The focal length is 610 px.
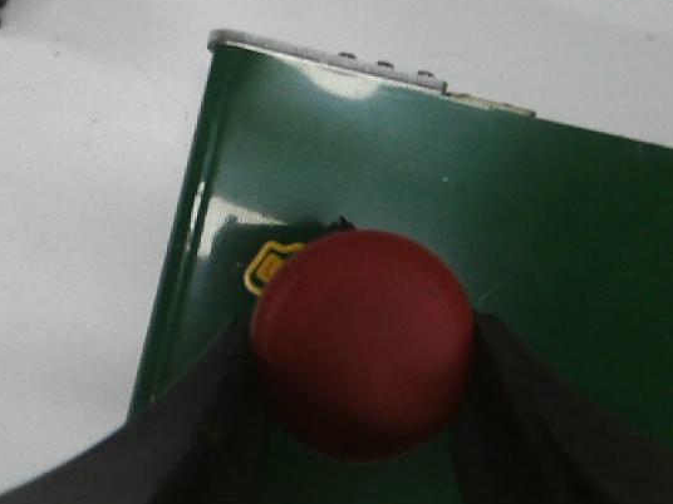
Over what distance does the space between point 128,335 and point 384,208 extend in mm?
129

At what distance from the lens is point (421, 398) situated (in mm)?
107

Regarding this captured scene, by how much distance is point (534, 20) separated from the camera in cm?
28.2

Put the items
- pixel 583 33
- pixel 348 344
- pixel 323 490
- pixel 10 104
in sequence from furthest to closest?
pixel 583 33
pixel 10 104
pixel 323 490
pixel 348 344

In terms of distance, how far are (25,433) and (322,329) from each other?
8.25 inches

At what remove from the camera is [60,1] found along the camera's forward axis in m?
0.265

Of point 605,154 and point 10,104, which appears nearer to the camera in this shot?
point 605,154

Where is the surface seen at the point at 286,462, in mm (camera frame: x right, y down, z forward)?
(-16, 67, 203)

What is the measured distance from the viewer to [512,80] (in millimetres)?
281

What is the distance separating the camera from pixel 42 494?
0.068 m

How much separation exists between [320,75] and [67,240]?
13.5 centimetres

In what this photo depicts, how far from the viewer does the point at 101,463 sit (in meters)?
0.074

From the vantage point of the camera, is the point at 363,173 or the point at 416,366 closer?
the point at 416,366

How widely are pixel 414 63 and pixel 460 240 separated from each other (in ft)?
0.354

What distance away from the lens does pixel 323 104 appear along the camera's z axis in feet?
0.669

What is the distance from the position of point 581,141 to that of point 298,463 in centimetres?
14.5

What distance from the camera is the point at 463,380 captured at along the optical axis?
0.111m

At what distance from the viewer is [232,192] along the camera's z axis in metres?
0.202

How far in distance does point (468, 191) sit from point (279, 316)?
119mm

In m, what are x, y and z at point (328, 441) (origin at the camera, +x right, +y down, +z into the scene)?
(-0.001, 0.033, 0.109)

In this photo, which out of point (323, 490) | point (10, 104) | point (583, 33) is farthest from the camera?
point (583, 33)

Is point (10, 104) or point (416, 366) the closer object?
point (416, 366)

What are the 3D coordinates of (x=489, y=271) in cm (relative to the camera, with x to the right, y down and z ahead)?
(5.2, 0.7, 20.9)
